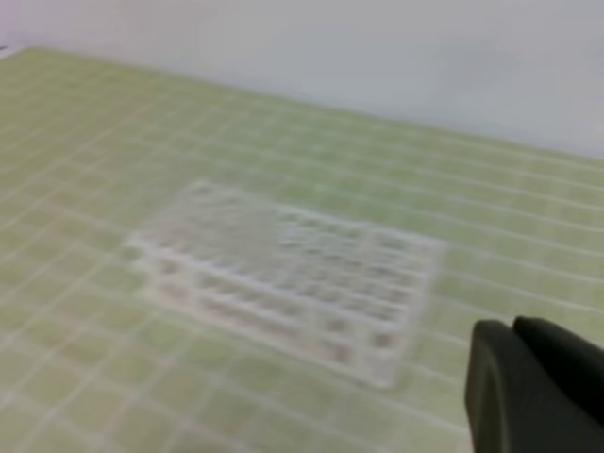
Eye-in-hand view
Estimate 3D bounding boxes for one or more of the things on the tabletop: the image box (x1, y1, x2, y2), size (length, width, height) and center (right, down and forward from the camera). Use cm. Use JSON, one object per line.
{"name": "white plastic crate", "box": [128, 182, 441, 387], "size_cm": [24.7, 10.5, 6.8], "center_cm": [-1.8, 4.2, 49.1]}

